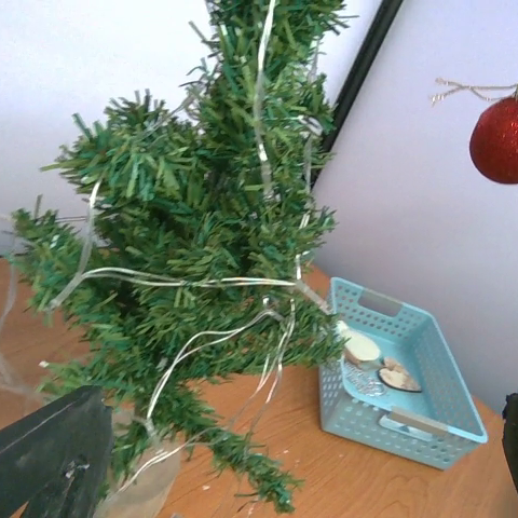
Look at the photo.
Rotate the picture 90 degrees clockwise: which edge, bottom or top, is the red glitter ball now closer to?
bottom
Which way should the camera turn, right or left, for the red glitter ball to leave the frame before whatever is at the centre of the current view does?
left
